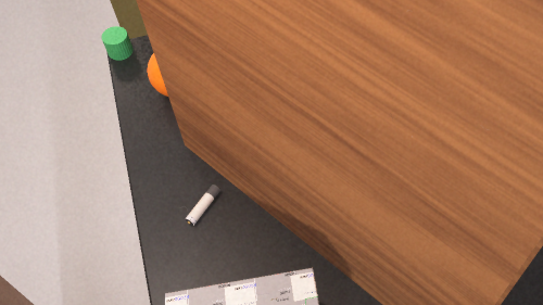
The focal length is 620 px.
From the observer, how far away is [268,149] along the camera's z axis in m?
0.50

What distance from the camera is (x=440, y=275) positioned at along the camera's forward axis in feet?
1.40

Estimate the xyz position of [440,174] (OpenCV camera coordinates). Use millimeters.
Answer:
(95, 12, 340)

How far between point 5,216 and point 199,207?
1208 millimetres

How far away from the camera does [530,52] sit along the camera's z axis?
0.23m

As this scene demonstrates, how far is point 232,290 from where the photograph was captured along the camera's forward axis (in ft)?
1.63

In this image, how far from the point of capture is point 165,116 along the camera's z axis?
0.69 meters

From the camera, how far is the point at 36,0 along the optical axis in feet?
6.83

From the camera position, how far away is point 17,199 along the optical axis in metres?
1.68

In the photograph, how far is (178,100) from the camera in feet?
1.91

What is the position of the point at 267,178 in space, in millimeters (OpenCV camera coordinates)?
(-3, 23, 551)

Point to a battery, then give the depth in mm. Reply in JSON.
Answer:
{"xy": [202, 204], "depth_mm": 615}
